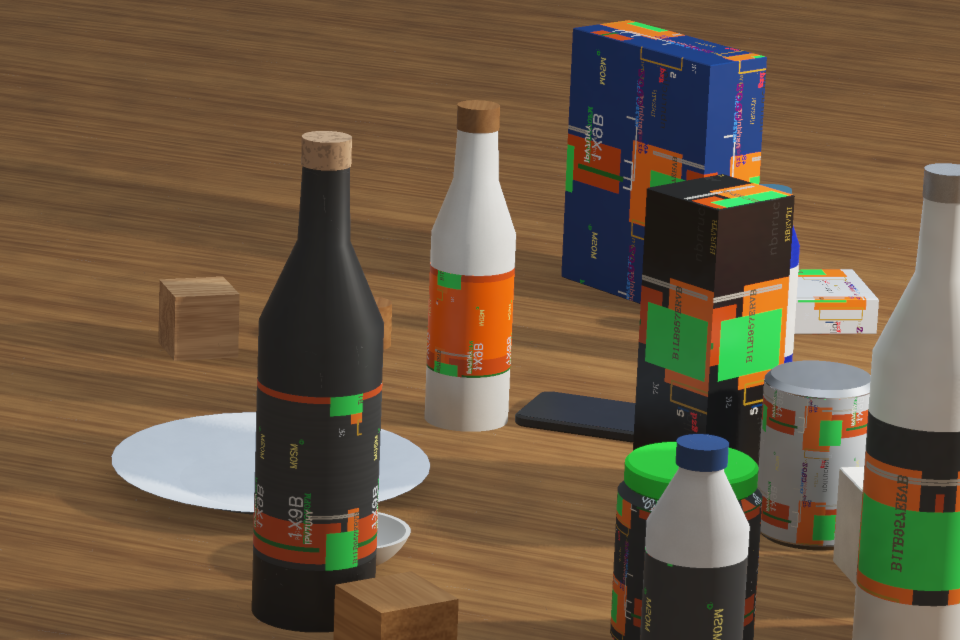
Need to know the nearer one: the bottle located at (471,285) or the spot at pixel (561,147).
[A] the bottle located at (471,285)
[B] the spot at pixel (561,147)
[A]
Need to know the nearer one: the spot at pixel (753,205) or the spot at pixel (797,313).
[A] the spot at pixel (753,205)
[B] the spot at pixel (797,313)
[A]
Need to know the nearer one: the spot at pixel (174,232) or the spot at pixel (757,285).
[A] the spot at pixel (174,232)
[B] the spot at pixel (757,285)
[B]
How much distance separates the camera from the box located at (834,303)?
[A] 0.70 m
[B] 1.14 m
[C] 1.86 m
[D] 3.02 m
[D]
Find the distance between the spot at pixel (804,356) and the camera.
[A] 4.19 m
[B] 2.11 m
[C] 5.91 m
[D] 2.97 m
[D]
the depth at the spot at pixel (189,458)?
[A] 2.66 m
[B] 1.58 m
[A]
